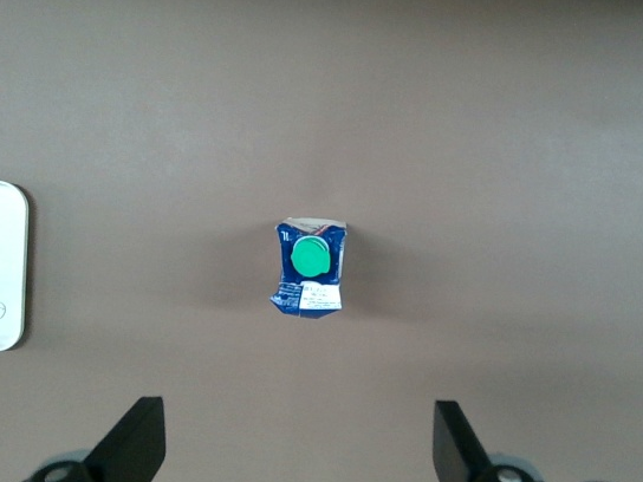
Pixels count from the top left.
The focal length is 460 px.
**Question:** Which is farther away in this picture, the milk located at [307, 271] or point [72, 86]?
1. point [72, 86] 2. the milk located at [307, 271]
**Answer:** 1

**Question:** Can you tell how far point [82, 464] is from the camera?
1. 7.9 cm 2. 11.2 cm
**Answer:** 2

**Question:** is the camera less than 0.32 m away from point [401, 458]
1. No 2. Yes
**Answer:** 1

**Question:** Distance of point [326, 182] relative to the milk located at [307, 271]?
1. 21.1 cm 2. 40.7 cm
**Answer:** 1

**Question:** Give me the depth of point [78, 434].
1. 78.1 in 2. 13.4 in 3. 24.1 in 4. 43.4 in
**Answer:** 3

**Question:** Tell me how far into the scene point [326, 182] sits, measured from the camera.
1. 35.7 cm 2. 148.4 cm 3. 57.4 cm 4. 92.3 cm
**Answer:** 3

